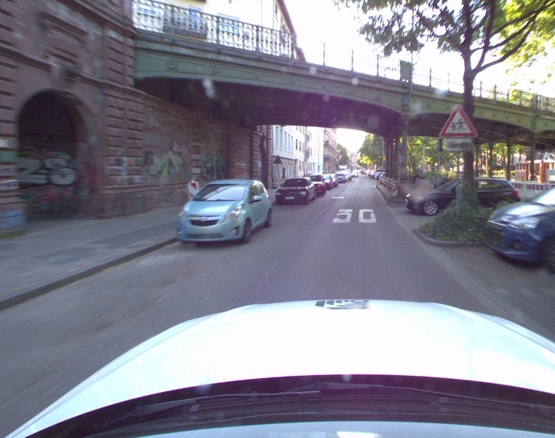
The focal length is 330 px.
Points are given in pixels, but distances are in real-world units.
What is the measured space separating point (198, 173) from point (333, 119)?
921 centimetres

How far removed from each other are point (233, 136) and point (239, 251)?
46.6 ft

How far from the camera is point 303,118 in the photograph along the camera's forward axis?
21.6 metres

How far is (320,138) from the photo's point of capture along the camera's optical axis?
74027 mm

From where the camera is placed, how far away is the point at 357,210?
14.2m

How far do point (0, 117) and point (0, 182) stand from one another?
143 cm

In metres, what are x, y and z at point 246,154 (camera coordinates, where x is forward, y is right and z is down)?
(23.09, -1.96, -4.44)

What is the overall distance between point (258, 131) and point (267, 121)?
3.70 ft

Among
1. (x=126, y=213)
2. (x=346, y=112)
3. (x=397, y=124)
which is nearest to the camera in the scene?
(x=126, y=213)

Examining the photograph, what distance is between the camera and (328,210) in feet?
47.7

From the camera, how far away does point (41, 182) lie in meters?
11.6

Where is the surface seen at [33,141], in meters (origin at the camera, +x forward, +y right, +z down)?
(11.28, -7.19, -2.40)

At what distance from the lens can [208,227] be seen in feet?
25.4

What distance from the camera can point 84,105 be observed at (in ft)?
34.7

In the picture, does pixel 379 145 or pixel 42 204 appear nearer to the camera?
pixel 42 204

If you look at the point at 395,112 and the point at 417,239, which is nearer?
the point at 417,239

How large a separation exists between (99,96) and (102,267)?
22.4ft

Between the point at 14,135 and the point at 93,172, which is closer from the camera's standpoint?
the point at 14,135

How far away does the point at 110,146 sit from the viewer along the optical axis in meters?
11.4

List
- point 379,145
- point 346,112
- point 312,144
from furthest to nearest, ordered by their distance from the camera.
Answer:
point 312,144 → point 379,145 → point 346,112

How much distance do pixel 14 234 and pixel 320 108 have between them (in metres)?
14.3

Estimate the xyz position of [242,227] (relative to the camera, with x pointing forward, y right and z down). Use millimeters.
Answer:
(8040, -724, 155)

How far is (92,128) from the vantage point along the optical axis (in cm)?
1109
